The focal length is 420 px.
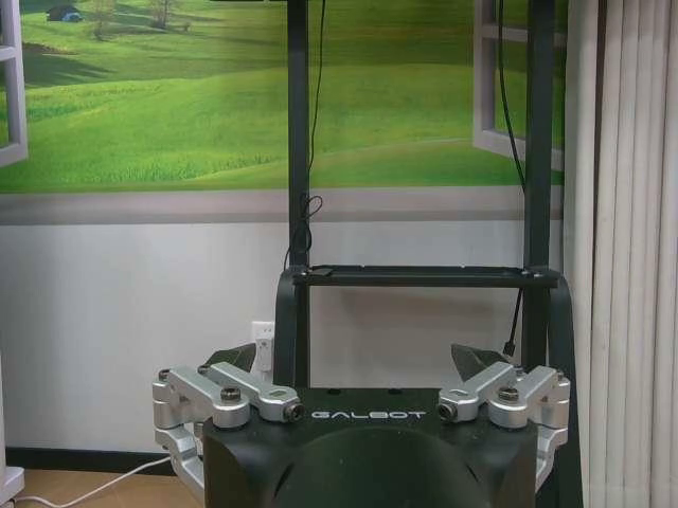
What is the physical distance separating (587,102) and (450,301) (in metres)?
0.53

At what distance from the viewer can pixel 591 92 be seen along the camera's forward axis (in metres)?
0.85

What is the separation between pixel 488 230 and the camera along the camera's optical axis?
102.2 cm

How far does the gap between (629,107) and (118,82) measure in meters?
1.20

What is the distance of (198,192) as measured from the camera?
1.07 metres

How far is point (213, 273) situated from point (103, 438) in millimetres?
569

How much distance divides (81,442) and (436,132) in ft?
4.17

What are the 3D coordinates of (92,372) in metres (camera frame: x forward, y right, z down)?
(1.134, -0.663, 0.316)

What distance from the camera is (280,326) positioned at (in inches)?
31.91

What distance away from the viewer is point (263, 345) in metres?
1.04

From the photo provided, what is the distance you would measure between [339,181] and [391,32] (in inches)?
15.08

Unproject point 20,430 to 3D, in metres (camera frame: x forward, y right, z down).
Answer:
(1.160, -0.881, 0.487)

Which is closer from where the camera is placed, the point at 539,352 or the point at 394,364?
the point at 539,352

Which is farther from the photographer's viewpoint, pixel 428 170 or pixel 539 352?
pixel 428 170

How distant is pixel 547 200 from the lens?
0.87 meters

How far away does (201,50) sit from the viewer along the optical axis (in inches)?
41.24

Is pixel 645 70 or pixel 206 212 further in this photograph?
pixel 206 212

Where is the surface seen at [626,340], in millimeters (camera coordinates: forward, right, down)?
(869, 617, 175)

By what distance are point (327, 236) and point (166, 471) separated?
0.76 m

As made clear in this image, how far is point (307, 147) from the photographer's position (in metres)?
0.92

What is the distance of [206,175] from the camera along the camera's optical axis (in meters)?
1.07
